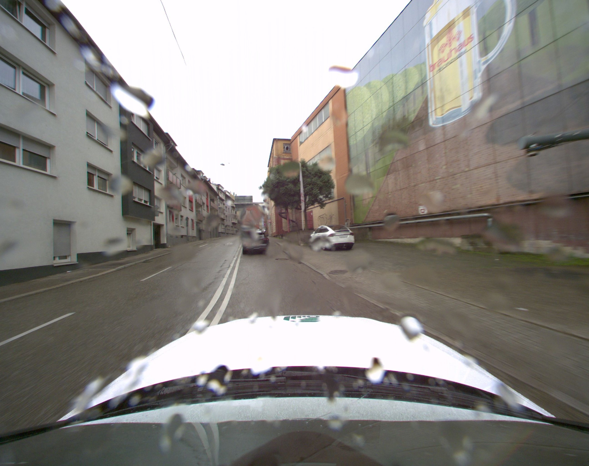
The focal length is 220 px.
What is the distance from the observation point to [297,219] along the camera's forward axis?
3620 cm

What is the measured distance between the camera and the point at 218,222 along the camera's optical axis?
56.4m

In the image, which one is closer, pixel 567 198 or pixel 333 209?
pixel 567 198

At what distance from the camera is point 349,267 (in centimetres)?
900

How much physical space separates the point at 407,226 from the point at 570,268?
9.38 m

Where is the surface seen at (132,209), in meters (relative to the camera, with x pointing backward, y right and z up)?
(-15.40, -11.59, 1.51)

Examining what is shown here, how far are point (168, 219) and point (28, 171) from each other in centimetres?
1516

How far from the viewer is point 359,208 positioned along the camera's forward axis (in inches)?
892

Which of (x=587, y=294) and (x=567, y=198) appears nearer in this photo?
(x=587, y=294)

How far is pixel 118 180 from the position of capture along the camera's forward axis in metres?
14.6

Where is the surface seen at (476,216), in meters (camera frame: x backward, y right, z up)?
(-12.39, 9.99, 0.85)

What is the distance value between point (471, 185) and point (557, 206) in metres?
3.87

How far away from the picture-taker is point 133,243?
16455 millimetres

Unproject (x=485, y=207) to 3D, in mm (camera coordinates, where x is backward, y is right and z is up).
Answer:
(-12229, 10356, 1319)

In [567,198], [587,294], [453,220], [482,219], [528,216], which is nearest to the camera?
[587,294]

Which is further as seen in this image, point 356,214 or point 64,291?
point 356,214

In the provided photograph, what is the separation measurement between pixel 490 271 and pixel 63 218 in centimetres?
1791

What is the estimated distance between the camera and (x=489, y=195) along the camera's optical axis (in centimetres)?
1237

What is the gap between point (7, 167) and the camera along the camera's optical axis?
810 cm

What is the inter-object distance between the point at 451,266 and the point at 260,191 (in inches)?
704

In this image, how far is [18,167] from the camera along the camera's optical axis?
8.66 meters

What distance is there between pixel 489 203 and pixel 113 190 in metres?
22.6

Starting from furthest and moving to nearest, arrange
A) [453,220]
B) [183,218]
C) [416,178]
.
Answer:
[183,218] > [416,178] > [453,220]
